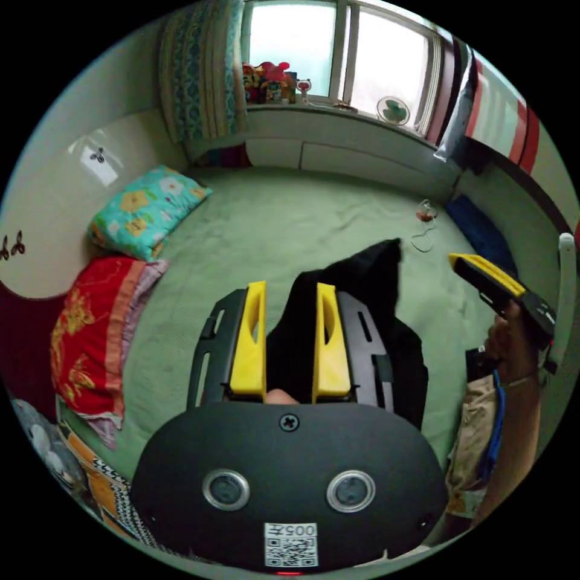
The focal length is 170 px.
I need the actual distance from the bed at (271, 224) to the spot at (373, 222), not the on-screen one. In cm, please.

About 61.5 cm.

Not the pixel distance, the real one: how far is the spot at (221, 211) from the spot at (233, 174)? In cm, please.

About 66.4 cm.

How far is it from the spot at (296, 144) over to the spot at (258, 170)? In cm, please.

About 41.5 cm.

For this image, determine the depth of the spot at (233, 174). In cm, please.

About 122.3 cm.

From the camera, how far is the bed at (271, 224)? In cm, please.

About 82.4 cm.

